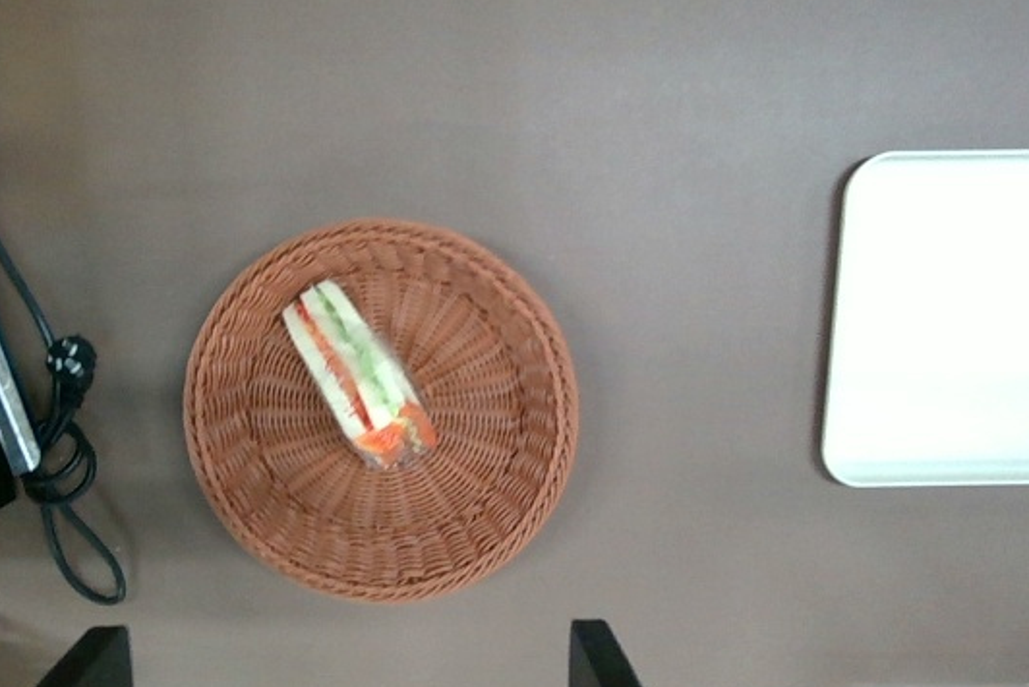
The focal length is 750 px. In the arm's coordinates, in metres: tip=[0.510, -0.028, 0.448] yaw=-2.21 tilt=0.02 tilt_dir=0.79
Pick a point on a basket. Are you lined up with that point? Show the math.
Basket: pixel (492, 420)
Where the gripper would land: (439, 358)
Error right in the image ≈ 0.042 m
Error up in the image ≈ -0.051 m
Image right, in the arm's axes = (cos(yaw), sin(yaw)) = (cos(-2.21), sin(-2.21)) = (-0.597, -0.803)
Image up, in the arm's axes = (-sin(yaw), cos(yaw)) = (0.803, -0.597)
Move = error right × image right + error up × image up = 0.042 × (-0.597, -0.803) + (-0.051) × (0.803, -0.597) = (-0.066, -0.003) m
Target = tip + move = (0.510, -0.028) + (-0.066, -0.003) = (0.444, -0.031) m
Length of the move = √((-0.066)² + (-0.003)²) = 0.066 m
Lined up (within 0.02 m)? 0.066 ≥ 0.02, so no
